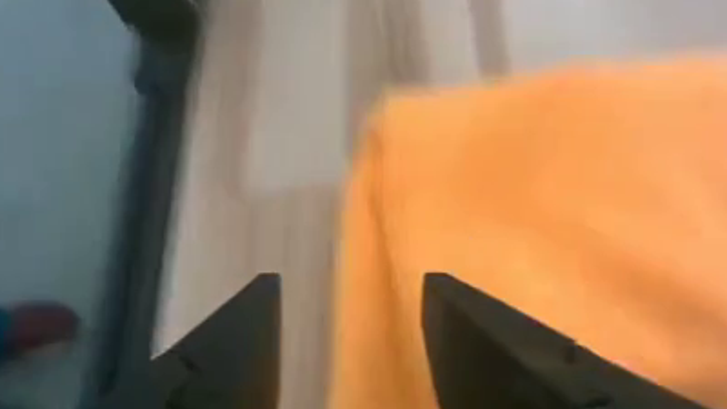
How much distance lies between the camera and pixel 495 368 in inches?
3.13

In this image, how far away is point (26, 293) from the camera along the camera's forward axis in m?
1.07

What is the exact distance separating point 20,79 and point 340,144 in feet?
4.73

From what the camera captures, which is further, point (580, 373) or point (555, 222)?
point (555, 222)

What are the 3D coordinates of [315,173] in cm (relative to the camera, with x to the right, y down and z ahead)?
(-1.6, -1.0, 18.4)

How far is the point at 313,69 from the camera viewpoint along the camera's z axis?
203 mm

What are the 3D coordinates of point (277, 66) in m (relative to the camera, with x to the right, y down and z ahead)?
(-0.031, -0.049, 0.205)

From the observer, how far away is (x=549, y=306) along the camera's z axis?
0.441 ft

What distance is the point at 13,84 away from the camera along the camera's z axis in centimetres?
133.2

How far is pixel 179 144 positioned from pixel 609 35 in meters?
0.14

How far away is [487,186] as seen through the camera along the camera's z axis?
0.15 metres

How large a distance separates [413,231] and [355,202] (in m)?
0.02

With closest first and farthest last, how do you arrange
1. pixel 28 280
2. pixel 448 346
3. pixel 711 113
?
pixel 448 346, pixel 711 113, pixel 28 280

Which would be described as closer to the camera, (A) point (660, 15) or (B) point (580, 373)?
(B) point (580, 373)

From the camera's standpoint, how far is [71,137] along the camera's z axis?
1.24 metres

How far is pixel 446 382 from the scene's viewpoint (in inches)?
3.77

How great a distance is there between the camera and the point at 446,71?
19.6 centimetres

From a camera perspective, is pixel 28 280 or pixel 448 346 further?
pixel 28 280

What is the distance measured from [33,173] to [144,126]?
3.900 ft

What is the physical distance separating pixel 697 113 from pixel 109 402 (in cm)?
14.9

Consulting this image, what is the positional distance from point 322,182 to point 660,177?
0.09 m

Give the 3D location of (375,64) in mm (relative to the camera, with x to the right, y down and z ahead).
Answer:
(3, -47, 201)

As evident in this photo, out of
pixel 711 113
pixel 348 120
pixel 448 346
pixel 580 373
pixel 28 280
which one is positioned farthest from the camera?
pixel 28 280
